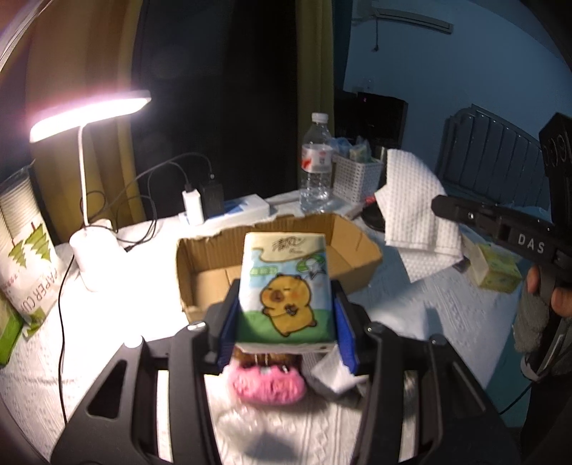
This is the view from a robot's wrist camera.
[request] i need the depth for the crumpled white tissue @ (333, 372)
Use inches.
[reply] 6.9 in
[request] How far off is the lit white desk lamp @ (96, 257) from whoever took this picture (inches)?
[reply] 10.5 in
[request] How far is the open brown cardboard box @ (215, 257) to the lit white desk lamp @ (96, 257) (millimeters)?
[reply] 219 mm
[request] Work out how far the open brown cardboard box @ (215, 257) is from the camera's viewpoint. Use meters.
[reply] 0.314 m
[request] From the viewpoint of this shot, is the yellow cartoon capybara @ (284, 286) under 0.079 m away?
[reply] nope
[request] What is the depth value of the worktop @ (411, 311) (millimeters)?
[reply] 269 mm
